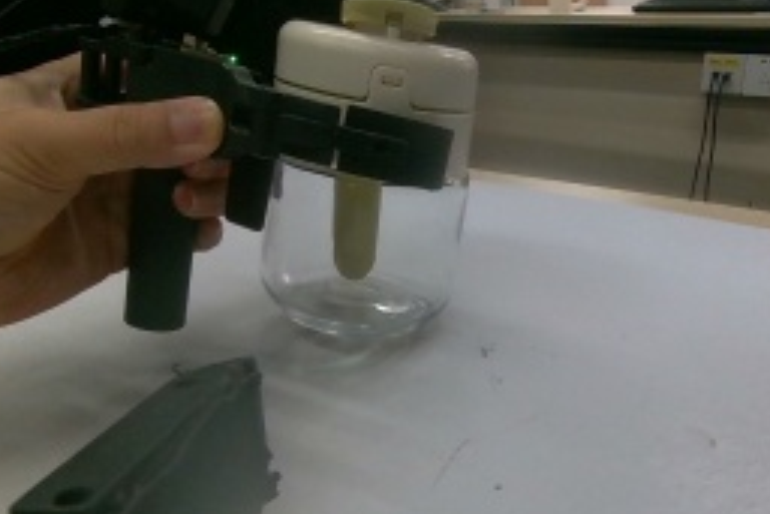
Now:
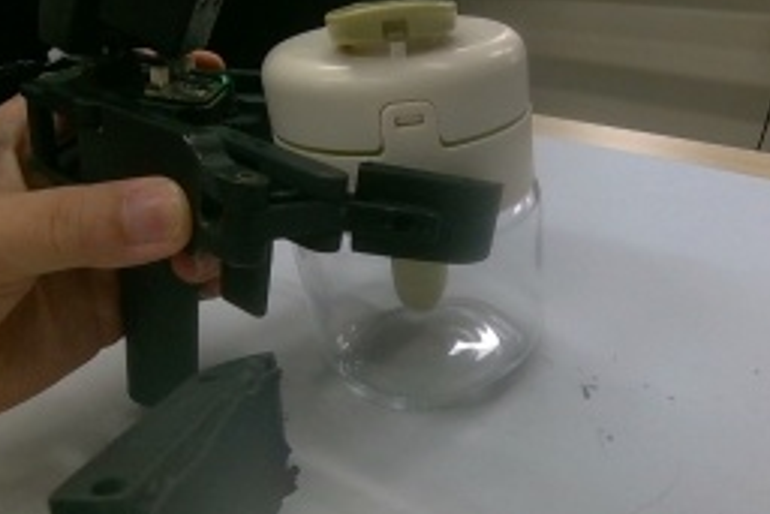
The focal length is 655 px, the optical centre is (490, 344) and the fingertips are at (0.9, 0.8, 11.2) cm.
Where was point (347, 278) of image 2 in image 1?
[295, 239]
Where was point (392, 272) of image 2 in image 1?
[328, 233]
